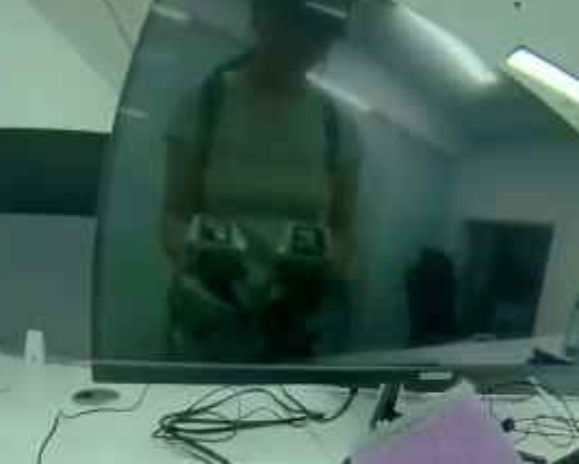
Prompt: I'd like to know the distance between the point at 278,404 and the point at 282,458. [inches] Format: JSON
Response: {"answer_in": 5.8}

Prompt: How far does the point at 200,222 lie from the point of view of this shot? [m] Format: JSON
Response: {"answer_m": 0.244}

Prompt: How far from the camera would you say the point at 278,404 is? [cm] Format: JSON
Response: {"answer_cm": 43.8}

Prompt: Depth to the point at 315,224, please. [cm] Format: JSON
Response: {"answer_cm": 26.6}

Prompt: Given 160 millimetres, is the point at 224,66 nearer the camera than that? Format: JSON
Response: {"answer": false}

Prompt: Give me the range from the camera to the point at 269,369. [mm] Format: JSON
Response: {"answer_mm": 247}

